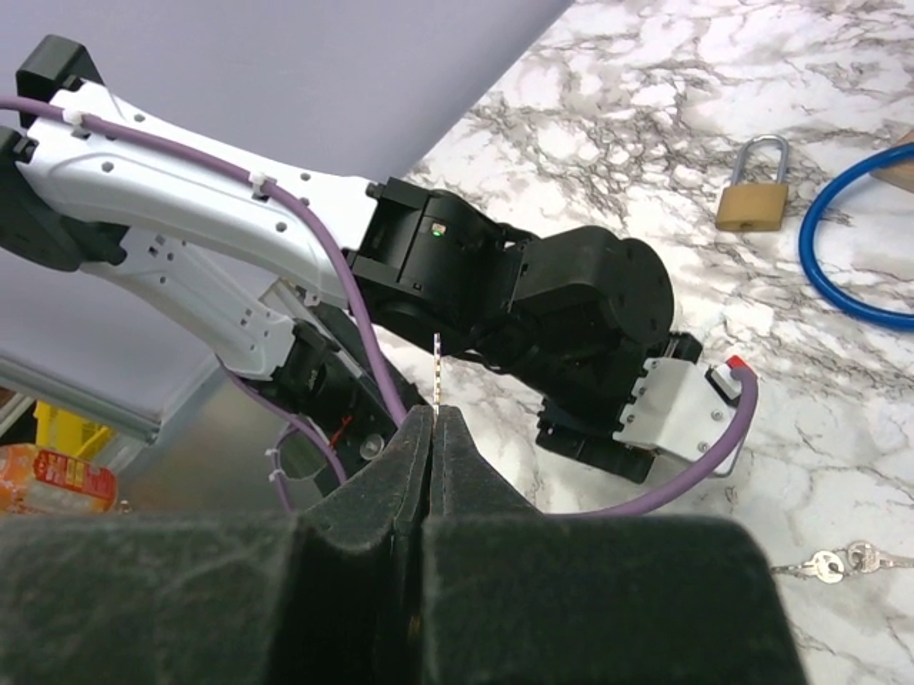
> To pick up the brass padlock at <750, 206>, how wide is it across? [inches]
~2.2 in
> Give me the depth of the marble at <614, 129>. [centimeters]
~68.0 cm
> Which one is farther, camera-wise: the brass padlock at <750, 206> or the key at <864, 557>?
The brass padlock
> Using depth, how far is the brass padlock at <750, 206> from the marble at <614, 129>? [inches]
~8.7 in
